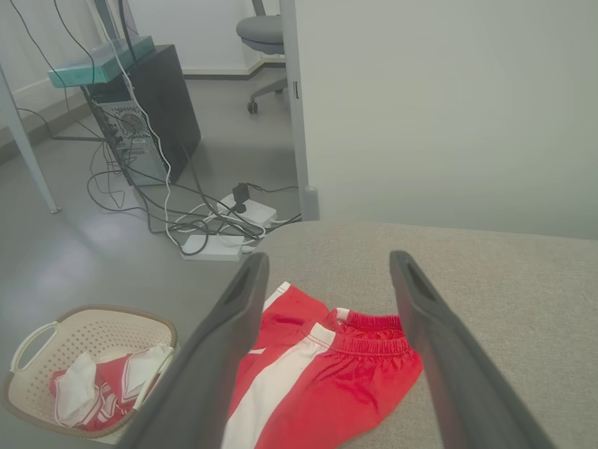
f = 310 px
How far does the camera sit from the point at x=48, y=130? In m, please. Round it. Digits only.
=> 2.18
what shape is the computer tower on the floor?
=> it's a boxy, rectangular block.
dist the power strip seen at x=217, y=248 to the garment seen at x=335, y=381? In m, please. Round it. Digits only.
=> 0.84
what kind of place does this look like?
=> it looks like an office or lab room with a grey floor and a lot of cables.
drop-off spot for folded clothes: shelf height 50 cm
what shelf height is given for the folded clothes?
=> the shelf height given is 50 cm.
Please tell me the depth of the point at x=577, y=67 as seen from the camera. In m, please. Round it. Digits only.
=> 0.50
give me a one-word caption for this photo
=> laundry
